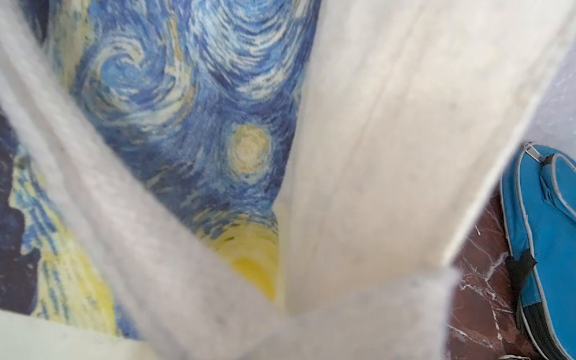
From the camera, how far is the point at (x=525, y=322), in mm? Estimated at 341 mm.
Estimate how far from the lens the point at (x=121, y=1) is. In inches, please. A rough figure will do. Approximately 6 in.
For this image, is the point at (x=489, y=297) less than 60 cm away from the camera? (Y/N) Y.
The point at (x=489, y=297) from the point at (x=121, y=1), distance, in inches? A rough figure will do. ~15 in
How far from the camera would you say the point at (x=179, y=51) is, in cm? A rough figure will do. Close to 16 cm.
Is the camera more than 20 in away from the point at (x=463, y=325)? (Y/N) N.
